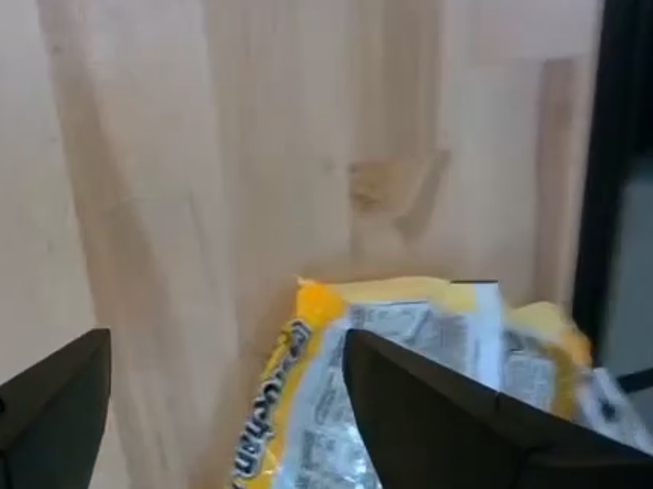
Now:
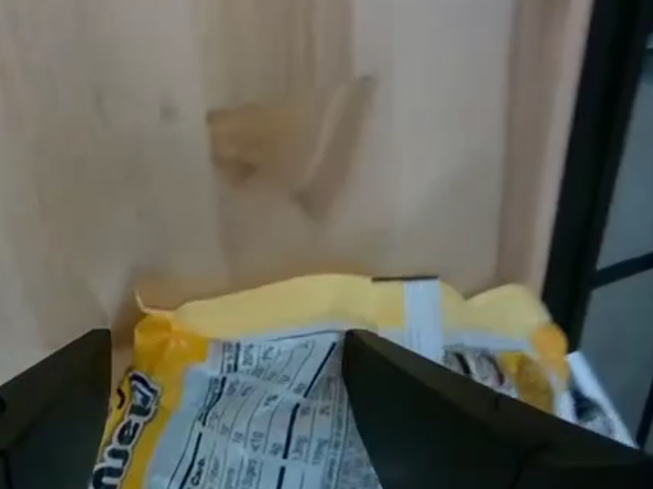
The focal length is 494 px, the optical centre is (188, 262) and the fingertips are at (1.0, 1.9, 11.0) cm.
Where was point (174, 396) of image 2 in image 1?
[315, 344]
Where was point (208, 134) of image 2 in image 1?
[349, 179]
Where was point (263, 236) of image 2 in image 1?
[376, 246]
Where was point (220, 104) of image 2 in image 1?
[357, 161]
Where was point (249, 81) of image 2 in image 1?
[375, 149]
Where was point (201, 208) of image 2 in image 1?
[340, 225]
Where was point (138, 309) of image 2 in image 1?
[298, 282]
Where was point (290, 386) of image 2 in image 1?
[399, 338]
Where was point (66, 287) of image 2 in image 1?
[256, 269]
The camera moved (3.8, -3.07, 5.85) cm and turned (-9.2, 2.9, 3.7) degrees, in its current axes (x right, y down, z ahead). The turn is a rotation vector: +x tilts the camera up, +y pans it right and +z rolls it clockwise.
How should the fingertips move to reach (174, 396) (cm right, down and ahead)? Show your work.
Match in image 1: (315, 344)
Lens distortion: small
With the camera's turn undone = (315, 344) rotated by (9.2, -2.9, -3.7) degrees = (290, 256)
Parallax in y = 256 − 396 = -140 px
Pixels from centre = 256 − 262 = -6 px
Depth = (focal length × move down − pixels from centre × move ahead) / parallax = (494 × (-3.07) − (-6) × 5.85) / (-140) = (-1516.58 − (-35.1)) / (-140) = -1481.48 / (-140) = 10.6 cm
Right of the camera = (x − centre x) × depth / focal length = (174 − 188) × 10.6 / 494 = -0.3 cm
Down from the camera = (y − centre y) × depth / focal length = (396 − 262) × 10.6 / 494 = 2.9 cm
From the fingertips = (right, down, depth) − fingertips = (-0.3, 2.9, 10.6) − (1.0, 1.9, 11.0) = (-1.3, 1.0, -0.4) cm
Between the fingers? yes
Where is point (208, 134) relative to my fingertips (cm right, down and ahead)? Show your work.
Match in image 1: (349, 179)
Lens distortion: small
With the camera's turn undone = (349, 179) rotated by (9.2, -2.9, -3.7) degrees = (320, 87)
Parallax in x = 320 − 208 = 112 px
Pixels from centre = 320 − 188 = 132 px
Depth = (focal length × move right − pixels from centre × move ahead) / parallax = (494 × 3.8 − 132 × 5.85) / 112 = (1877.2 − 772.2) / 112 = 1105 / 112 = 9.9 cm
Right of the camera = (x − centre x) × depth / focal length = (208 − 188) × 9.9 / 494 = 0.4 cm
Down from the camera = (y − centre y) × depth / focal length = (134 − 262) × 9.9 / 494 = -2.6 cm
From the fingertips = (right, down, depth) − fingertips = (0.4, -2.6, 9.9) − (1.0, 1.9, 11.0) = (-0.6, -4.5, -1.1) cm
Between the fingers? no
